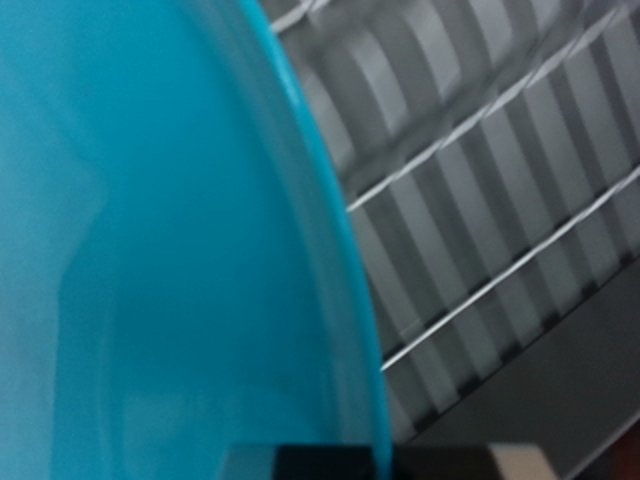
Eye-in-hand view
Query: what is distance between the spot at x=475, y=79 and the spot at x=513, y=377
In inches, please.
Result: approximately 6.5 inches
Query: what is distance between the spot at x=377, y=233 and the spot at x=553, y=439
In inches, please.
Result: approximately 5.4 inches
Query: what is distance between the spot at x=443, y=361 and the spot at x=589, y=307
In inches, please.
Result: approximately 3.7 inches
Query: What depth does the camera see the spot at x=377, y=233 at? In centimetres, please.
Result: approximately 33.5 centimetres
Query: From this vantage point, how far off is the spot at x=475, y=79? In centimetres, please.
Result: approximately 32.0 centimetres
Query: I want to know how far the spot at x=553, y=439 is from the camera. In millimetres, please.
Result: approximately 309 millimetres
